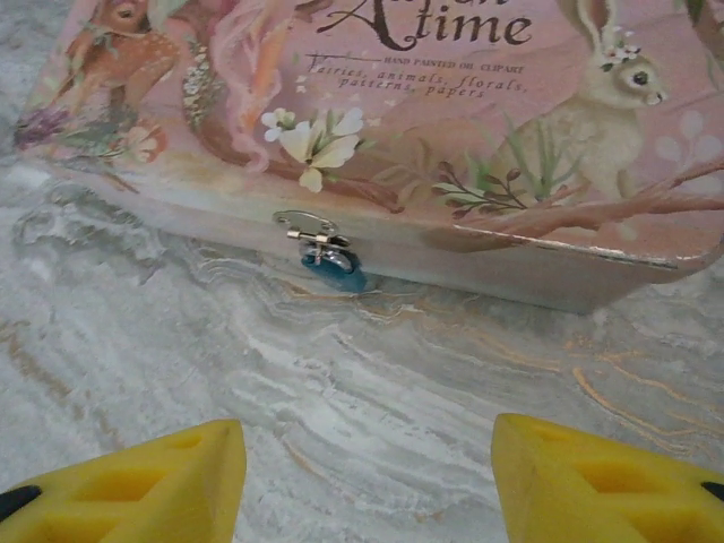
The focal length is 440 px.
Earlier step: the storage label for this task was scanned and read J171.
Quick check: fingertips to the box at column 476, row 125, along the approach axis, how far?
0.075 metres
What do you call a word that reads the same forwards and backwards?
A palindrome
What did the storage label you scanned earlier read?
The storage label read J171.
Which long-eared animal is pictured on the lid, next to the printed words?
Rabbit
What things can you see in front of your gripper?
A decorated box with a metal clasp, a marbled surface
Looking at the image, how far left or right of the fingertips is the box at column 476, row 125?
0.035 metres to the right
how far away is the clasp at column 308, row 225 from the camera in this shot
0.148 metres
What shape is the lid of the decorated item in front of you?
Rectangular with rounded corners
